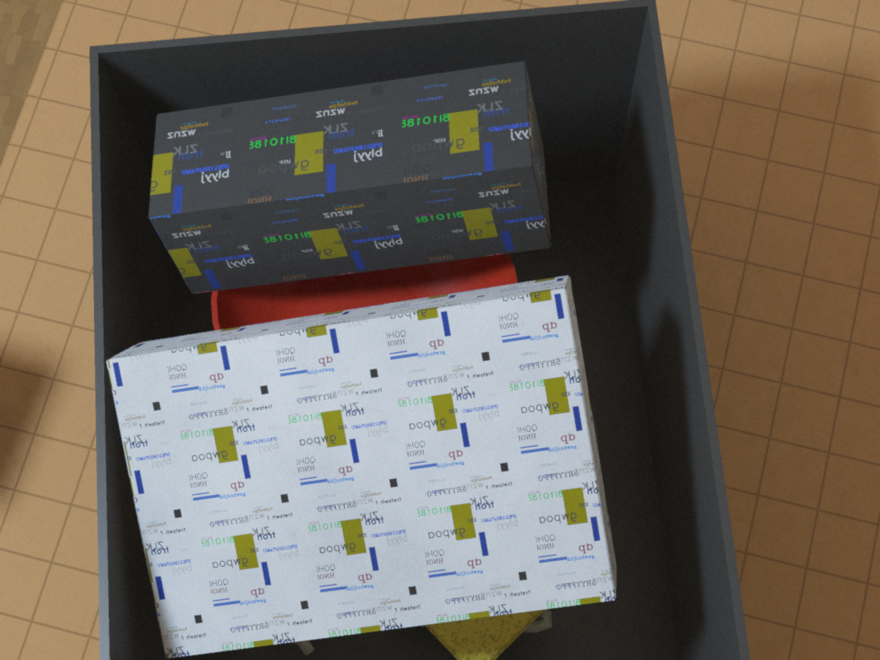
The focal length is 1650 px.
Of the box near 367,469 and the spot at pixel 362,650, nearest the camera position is the box near 367,469.
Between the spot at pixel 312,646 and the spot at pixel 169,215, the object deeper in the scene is the spot at pixel 312,646.
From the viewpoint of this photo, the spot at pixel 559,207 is 1072 millimetres away.
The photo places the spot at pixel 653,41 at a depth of 867 millimetres.
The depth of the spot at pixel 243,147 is 848 millimetres.
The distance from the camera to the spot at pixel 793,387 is 1035 millimetres.
